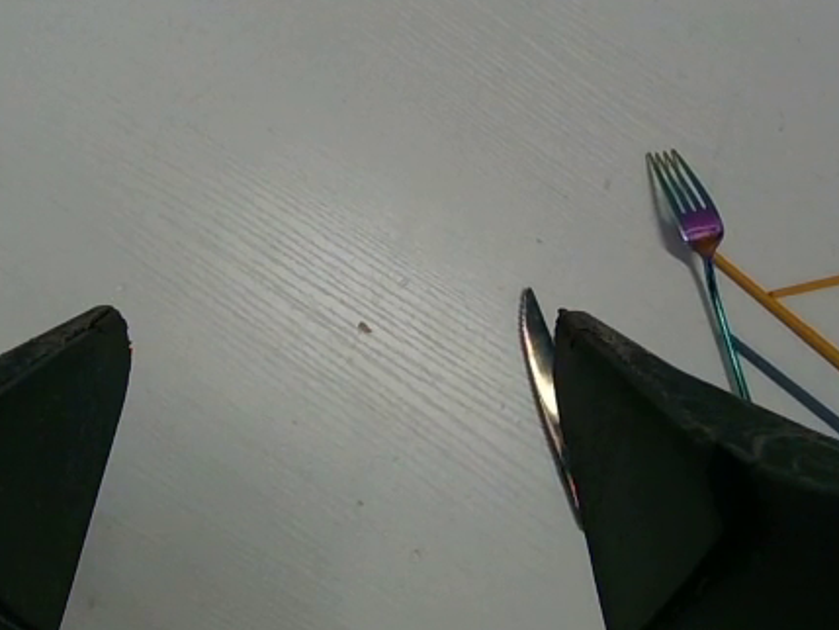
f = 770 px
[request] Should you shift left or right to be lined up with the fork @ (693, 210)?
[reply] Right for the fork @ (693, 210).
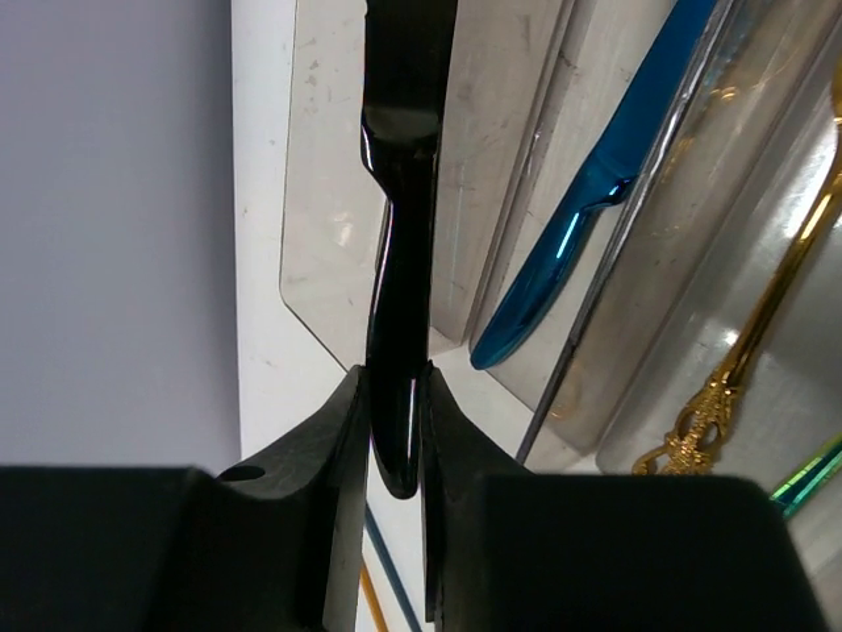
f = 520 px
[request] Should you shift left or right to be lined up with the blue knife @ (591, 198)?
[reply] Right for the blue knife @ (591, 198).
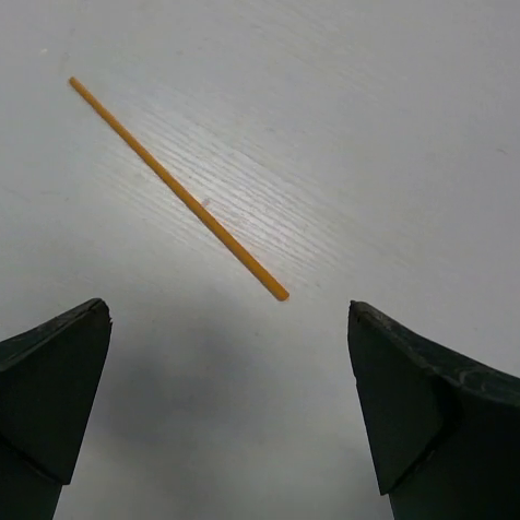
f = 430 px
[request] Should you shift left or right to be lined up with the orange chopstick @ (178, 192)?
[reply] Left for the orange chopstick @ (178, 192).
